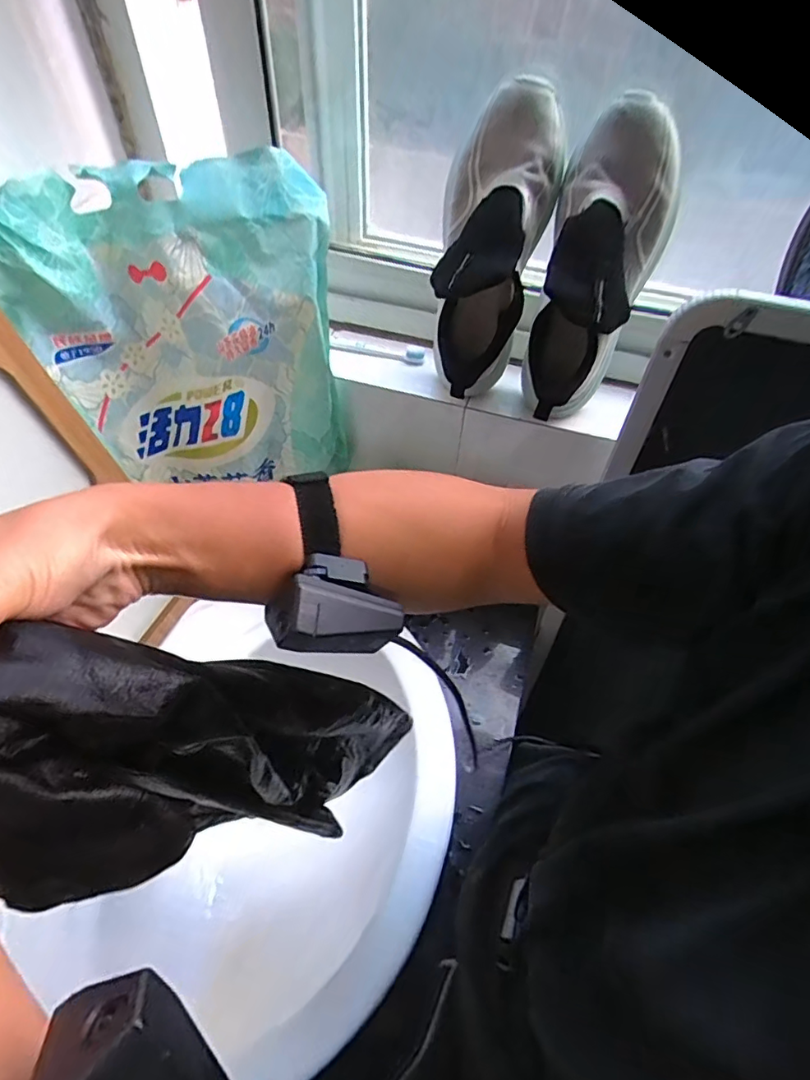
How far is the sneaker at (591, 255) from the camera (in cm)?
51.5
